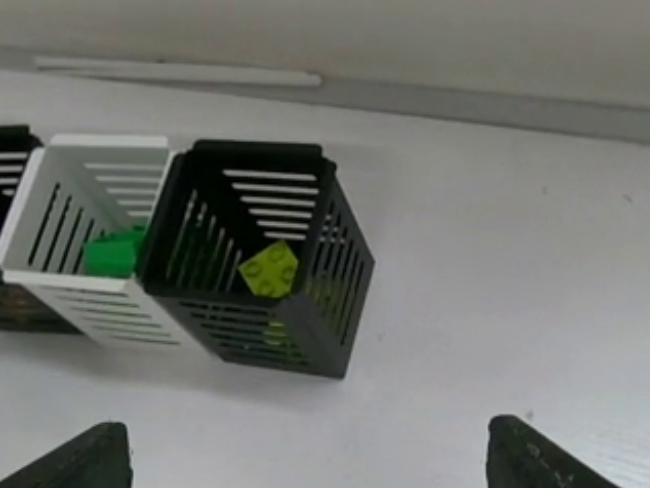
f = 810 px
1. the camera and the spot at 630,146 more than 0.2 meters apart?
Yes
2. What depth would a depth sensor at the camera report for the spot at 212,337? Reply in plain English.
The camera is separated from the spot at 212,337 by 0.426 meters.
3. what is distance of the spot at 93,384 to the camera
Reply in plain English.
The spot at 93,384 sits 0.484 meters from the camera.
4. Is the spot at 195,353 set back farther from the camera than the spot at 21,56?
No
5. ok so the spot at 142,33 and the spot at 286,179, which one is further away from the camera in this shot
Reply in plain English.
Comparing the spot at 142,33 with the spot at 286,179, the object at greater depth is the spot at 142,33.
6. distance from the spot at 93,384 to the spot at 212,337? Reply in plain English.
In the real scene, the spot at 93,384 and the spot at 212,337 are separated by 0.105 meters, point to point.
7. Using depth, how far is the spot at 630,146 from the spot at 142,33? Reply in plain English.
As the crow flies, the spot at 630,146 to the spot at 142,33 is 0.350 meters.
